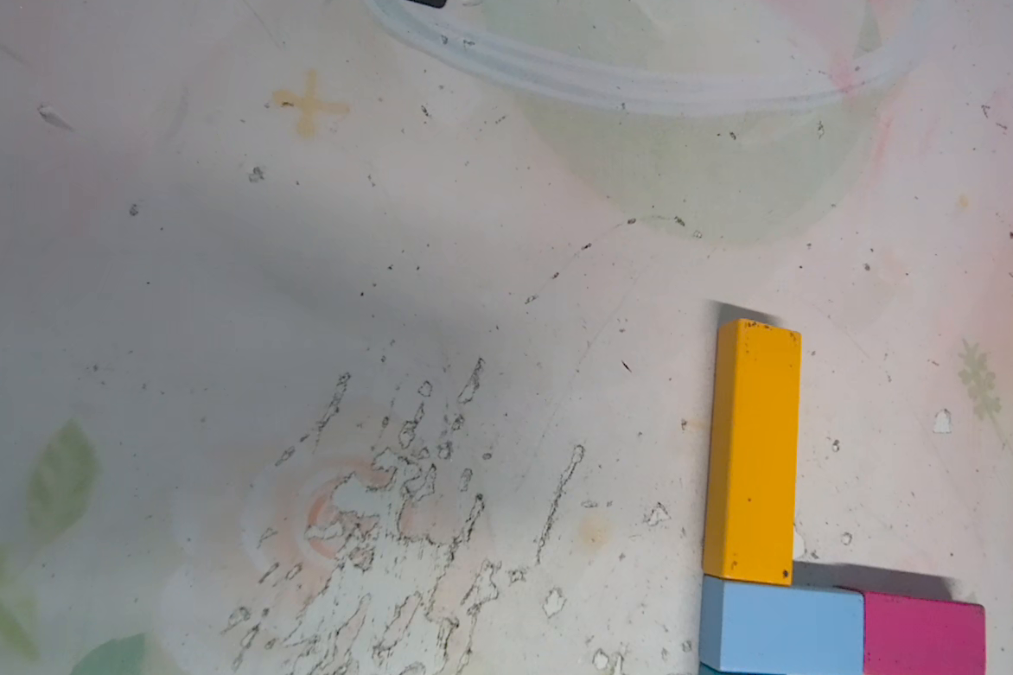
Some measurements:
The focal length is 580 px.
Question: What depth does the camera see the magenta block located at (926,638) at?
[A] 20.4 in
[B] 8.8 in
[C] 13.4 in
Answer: [B] 8.8 in

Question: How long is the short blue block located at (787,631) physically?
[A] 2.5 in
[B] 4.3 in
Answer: [A] 2.5 in

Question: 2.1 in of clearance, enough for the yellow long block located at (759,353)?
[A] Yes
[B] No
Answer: [A] Yes

